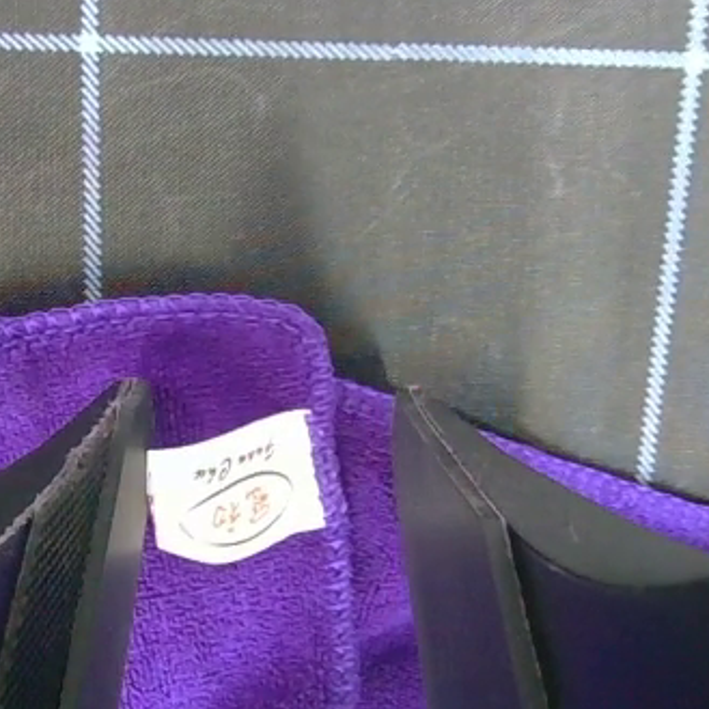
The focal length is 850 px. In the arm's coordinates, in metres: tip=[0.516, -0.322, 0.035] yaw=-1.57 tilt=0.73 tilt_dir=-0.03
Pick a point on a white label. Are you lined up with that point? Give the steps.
White label: pixel (238, 492)
Spot straight below the gripper: (271, 402)
Gap right in the image ≈ -0.006 m
Gap up in the image ≈ -0.017 m
Image right, in the arm's axes = (cos(yaw), sin(yaw)) = (cos(-1.57), sin(-1.57)) = (0.001, -1.000)
Image up, in the arm's axes = (-sin(yaw), cos(yaw)) = (1.000, 0.001)
Move = gap right · image right + gap up · image up = -0.006 · (0.001, -1.000) + (-0.017) · (1.000, 0.001) = (-0.017, 0.006) m
Target = tip + move = (0.516, -0.322) + (-0.017, 0.006) = (0.499, -0.316) m
Length of the move = √((-0.017)² + 0.006²) = 0.018 m
Lined up (within 0.02 m)? 0.018 < 0.02, so yes
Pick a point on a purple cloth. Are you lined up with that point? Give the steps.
Purple cloth: pixel (272, 699)
Spot straight below the gripper: (271, 402)
Gap right in the image ≈ 0.001 m
Gap up in the image ≈ -0.057 m
Image right, in the arm's axes = (cos(yaw), sin(yaw)) = (cos(-1.57), sin(-1.57)) = (0.001, -1.000)
Image up, in the arm's axes = (-sin(yaw), cos(yaw)) = (1.000, 0.001)
Move = gap right · image right + gap up · image up = 0.001 · (0.001, -1.000) + (-0.057) · (1.000, 0.001) = (-0.057, -0.001) m
Target = tip + move = (0.516, -0.322) + (-0.057, -0.001) = (0.459, -0.323) m
Length of the move = √((-0.057)² + (-0.001)²) = 0.057 m
Lined up (within 0.02 m)? 0.057 ≥ 0.02, so no
